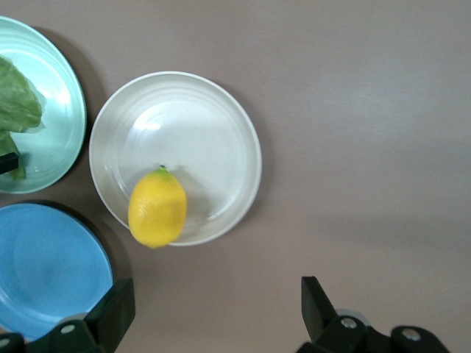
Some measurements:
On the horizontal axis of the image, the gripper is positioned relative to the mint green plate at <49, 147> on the right.
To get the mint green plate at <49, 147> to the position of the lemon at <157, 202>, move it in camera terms 5.9 inches right, 2.5 inches down and 2.2 inches back.
